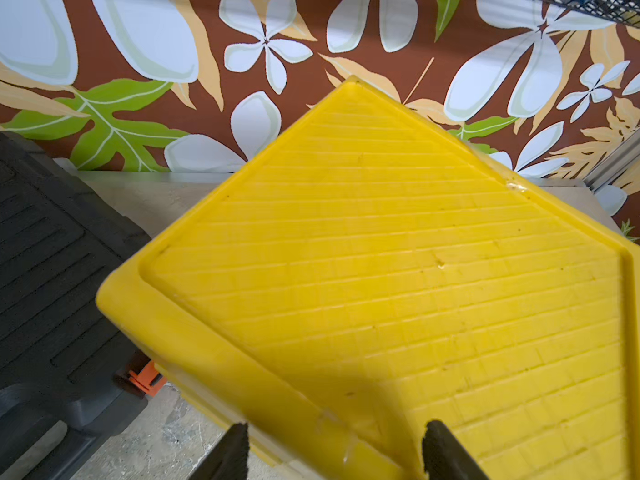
Query: How far ahead of the fingertips is the black tool case at <20, 361>, measured along the gripper's pointing direction? Answer in mm. Leave out the unit.
Result: 94
Query: Do I correct left or right to get aligned with the black tool case at <20, 361>?
Result: left
